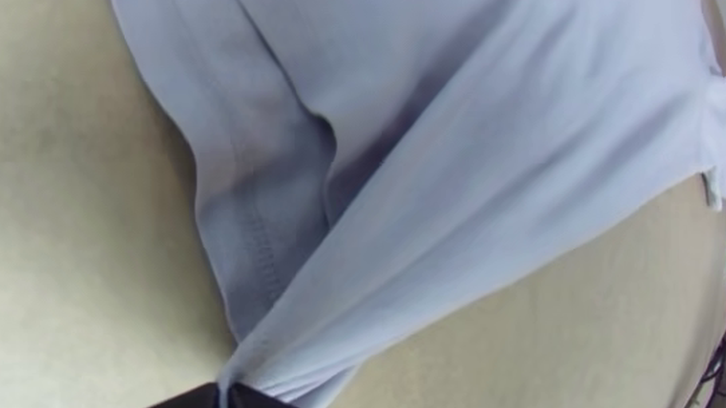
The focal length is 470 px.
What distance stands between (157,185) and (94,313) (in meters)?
0.039

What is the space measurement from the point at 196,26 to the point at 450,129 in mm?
89

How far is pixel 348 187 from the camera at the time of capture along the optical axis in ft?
0.452

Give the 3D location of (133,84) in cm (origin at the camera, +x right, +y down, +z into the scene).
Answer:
(-5.9, -3.4, 11.1)

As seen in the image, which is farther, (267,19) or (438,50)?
(438,50)

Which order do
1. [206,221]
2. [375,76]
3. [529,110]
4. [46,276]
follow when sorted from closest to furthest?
[46,276] → [206,221] → [375,76] → [529,110]

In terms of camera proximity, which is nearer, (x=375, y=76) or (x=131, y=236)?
(x=131, y=236)

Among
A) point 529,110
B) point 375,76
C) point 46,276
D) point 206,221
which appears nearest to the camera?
point 46,276

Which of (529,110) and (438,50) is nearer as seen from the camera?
(438,50)

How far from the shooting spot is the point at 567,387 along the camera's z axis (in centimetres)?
21.6

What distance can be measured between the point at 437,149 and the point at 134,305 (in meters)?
0.107

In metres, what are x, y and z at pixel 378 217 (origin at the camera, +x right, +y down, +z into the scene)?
(0.005, 0.004, 0.141)

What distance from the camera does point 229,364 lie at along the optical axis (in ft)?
0.390

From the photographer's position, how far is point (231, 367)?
4.64 inches

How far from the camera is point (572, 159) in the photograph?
19.6cm

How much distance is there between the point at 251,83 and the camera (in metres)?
0.128

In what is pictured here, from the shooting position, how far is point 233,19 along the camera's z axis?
12.7 cm

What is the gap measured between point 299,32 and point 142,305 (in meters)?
0.093

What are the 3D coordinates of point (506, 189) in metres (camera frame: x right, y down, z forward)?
(0.056, -0.007, 0.173)

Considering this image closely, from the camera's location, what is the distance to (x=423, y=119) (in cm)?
15.3

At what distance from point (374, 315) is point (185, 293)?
5.8cm

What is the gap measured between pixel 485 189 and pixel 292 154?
0.242ft

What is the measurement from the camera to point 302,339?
126 millimetres
